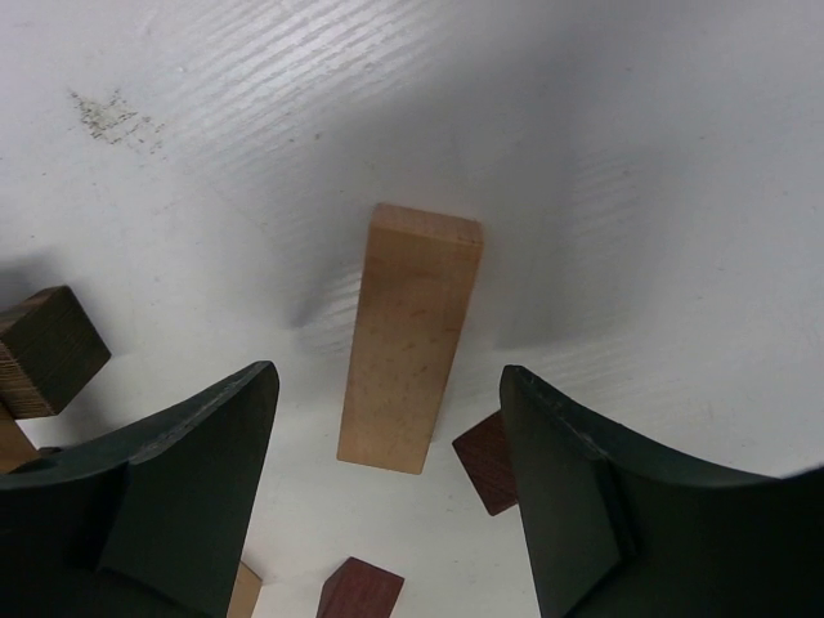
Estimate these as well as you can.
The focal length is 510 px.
[request] After turning this image a quarter turn clockwise, is the light tan bar below or above the dark brown cube at (52, 348)?
[reply] below
[request] Would moving the light tan bar rightward in the camera view bring it horizontally closer to the dark brown cube at (52, 348)?
[reply] no
